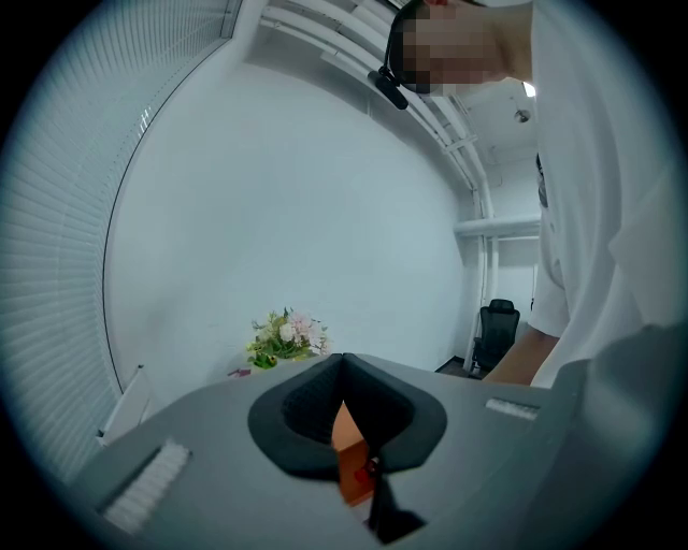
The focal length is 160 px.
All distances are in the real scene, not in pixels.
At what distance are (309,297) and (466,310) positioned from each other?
2247 millimetres

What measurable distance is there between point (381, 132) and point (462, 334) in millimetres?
2617

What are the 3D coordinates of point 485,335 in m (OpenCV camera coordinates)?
(1.684, 0.741, 1.526)

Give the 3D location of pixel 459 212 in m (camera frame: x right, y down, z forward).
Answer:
(1.503, -0.820, 1.803)

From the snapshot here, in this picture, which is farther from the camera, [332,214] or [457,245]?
[457,245]

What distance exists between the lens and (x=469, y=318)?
1.916m

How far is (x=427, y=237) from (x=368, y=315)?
0.916 meters

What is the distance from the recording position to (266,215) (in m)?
0.639

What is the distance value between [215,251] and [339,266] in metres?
0.586

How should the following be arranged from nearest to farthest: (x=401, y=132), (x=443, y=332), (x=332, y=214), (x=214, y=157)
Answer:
(x=214, y=157), (x=332, y=214), (x=401, y=132), (x=443, y=332)

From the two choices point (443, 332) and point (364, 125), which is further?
point (443, 332)

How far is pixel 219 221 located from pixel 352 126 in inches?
39.33

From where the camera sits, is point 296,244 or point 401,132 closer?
point 296,244

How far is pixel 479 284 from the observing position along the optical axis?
68.12 inches

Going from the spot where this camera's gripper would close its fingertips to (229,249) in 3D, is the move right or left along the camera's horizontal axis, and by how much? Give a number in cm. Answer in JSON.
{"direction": "left", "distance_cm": 46.9}

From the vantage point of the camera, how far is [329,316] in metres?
0.863

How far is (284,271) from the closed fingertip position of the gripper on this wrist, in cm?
66.5

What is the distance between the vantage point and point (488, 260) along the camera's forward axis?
67.14 inches

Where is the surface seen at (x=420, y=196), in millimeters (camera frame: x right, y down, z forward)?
(672, -698, 1287)

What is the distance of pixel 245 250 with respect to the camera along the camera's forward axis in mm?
603

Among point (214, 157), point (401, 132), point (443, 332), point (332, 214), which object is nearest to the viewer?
point (214, 157)

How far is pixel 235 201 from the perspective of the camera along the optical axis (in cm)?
55.8

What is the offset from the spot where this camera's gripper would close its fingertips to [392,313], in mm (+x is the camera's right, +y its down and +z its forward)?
(346, 236, 1052)

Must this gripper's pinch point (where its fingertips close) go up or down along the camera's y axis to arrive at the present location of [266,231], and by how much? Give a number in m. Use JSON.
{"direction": "up", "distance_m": 0.238}

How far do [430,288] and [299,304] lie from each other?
1251 millimetres

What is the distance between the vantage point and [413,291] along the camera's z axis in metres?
1.290

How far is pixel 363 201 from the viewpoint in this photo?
3.093 feet
